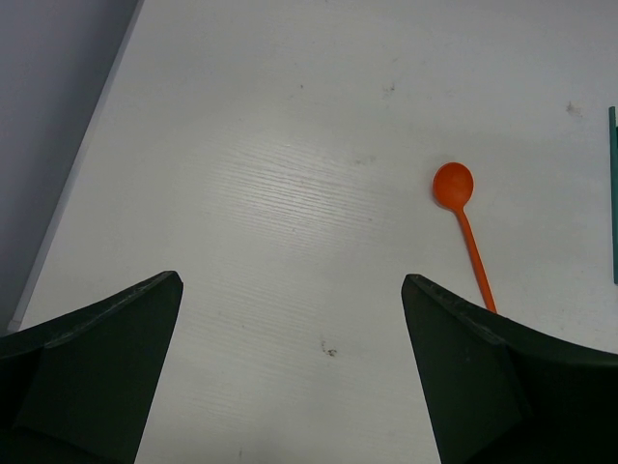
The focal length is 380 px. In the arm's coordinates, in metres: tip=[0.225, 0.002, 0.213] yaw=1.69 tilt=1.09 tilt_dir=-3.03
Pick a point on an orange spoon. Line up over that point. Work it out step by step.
Orange spoon: pixel (454, 183)
Spot straight below the gripper: (294, 303)
Gap right in the picture ~ 0.150 m
Gap up in the picture ~ 0.112 m
Picture right, in the arm's axes = (cos(yaw), sin(yaw)) = (cos(1.69), sin(1.69)) = (-0.119, 0.993)
Picture up, in the arm's axes = (-sin(yaw), cos(yaw)) = (-0.993, -0.119)
Move = gap right * picture right + gap up * picture up = 0.150 * (-0.119, 0.993) + 0.112 * (-0.993, -0.119) = (-0.129, 0.136) m
Goal = tip + move = (0.225, 0.002) + (-0.129, 0.136) = (0.096, 0.138) m
Distance to move = sqrt((-0.129)**2 + 0.136**2) = 0.187 m
Lined up before the move (within 0.02 m)? 0.187 >= 0.02, so no
